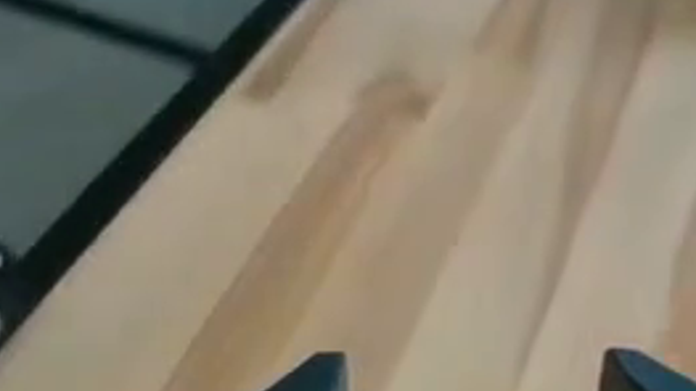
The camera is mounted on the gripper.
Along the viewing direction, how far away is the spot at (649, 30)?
0.492 metres from the camera.

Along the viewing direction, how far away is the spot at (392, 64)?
0.469 metres from the camera.

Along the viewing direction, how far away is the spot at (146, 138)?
0.427 metres from the camera.

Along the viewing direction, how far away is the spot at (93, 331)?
0.347 metres from the camera.

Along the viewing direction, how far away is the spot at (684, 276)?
0.366 metres from the camera.

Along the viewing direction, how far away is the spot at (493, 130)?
0.431 metres from the camera.

